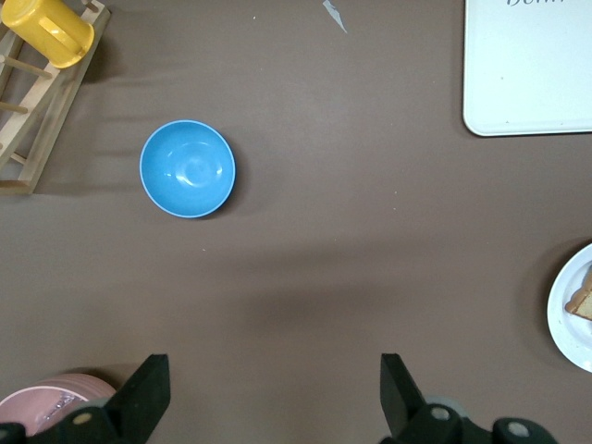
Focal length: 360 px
(1) What's the distance to the pink cup at <52, 399> from the camera position? No need to be exact. Tell me briefly.
Solution: 56 centimetres or so.
(2) distance camera the surface at <171, 118>
No need to be exact. Tell me briefly.
Solution: I'd say 53 centimetres.
(3) Tell me how far into the scene the surface at <493, 143> sits, measured from the camera. No need to be exact. Tell me briefly.
Solution: It's about 52 centimetres away.
(4) Give me the depth of the surface at <43, 83>. No need to be exact. Tell me briefly.
Solution: 48 centimetres from the camera.
